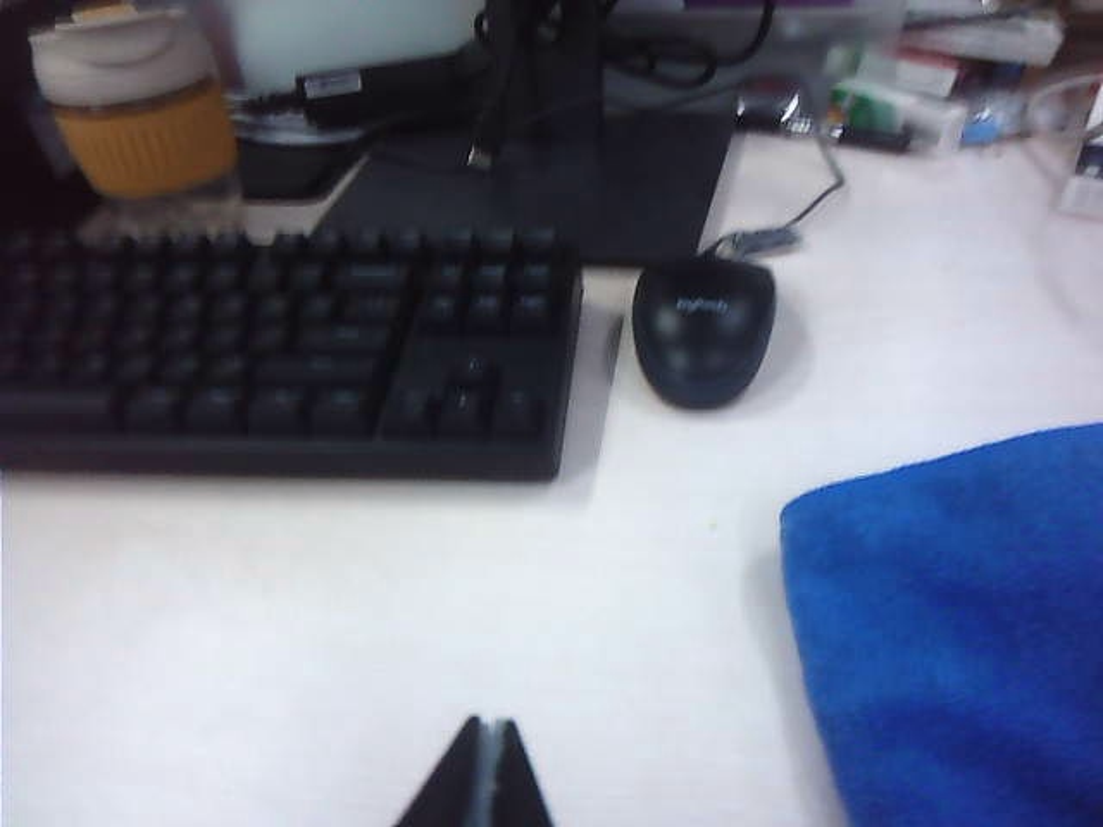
check: width of the mouse at (702, 310) < 4 in?

yes

What's the distance from my viewpoint to the black keyboard at (328, 354)?

12.4 in

